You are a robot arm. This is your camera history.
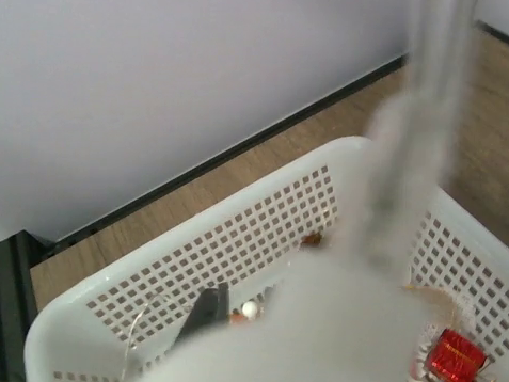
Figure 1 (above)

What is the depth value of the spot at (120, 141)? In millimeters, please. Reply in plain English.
522 millimetres or so.
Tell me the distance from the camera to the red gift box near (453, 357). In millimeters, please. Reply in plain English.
329 millimetres, roughly.
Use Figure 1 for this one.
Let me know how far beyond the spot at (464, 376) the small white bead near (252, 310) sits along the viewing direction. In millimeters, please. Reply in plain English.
The small white bead near (252, 310) is farther by 96 millimetres.
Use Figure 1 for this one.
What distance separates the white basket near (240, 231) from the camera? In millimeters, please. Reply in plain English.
Somewhere near 394 millimetres.
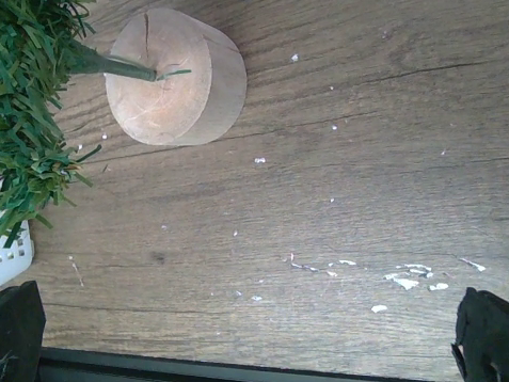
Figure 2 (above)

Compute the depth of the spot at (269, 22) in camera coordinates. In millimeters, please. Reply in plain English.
Its depth is about 297 millimetres.
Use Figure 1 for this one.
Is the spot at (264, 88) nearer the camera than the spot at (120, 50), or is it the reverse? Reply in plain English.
The spot at (120, 50), it seems.
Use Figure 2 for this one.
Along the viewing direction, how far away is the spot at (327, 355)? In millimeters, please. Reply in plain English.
It's 301 millimetres away.
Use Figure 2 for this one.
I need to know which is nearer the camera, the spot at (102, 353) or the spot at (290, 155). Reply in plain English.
I'd say the spot at (290, 155).
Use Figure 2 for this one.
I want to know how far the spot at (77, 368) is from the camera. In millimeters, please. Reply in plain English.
The spot at (77, 368) sits about 422 millimetres away.
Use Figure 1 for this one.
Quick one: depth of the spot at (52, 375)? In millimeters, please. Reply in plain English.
Roughly 325 millimetres from the viewpoint.
